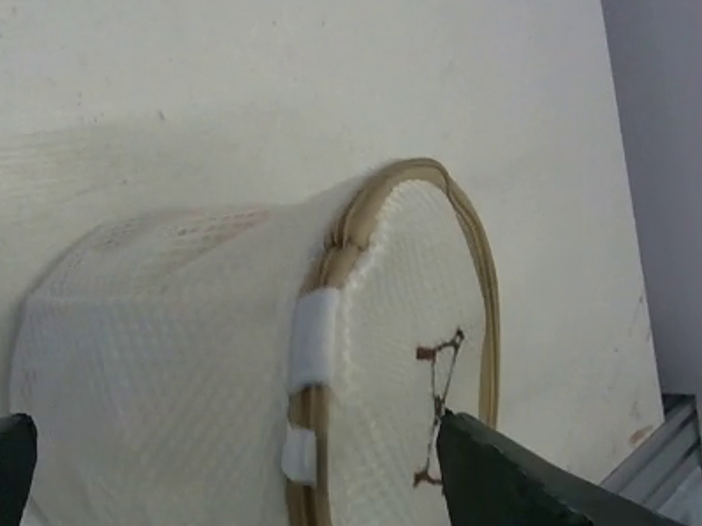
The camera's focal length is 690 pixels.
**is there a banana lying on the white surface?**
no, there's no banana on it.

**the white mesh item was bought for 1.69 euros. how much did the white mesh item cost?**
it cost 1.69 euros.

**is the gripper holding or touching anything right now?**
it's not clearly gripping anything, though its dark fingers are right by the white mesh item and the right one overlaps it in view.

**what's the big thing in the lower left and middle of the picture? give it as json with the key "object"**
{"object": "white mesh bag with a tan zipper edge"}

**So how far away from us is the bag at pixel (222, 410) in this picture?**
18.3 cm.

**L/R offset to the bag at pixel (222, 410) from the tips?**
Left: 0.8 cm.

